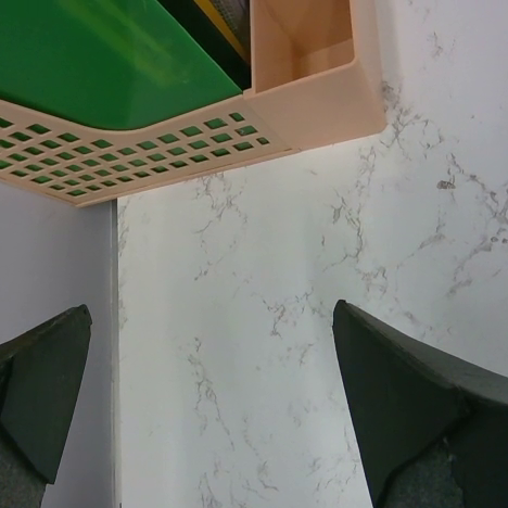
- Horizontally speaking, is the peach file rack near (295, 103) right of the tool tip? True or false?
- True.
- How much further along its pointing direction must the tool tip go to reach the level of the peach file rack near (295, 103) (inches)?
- 6.6 in.
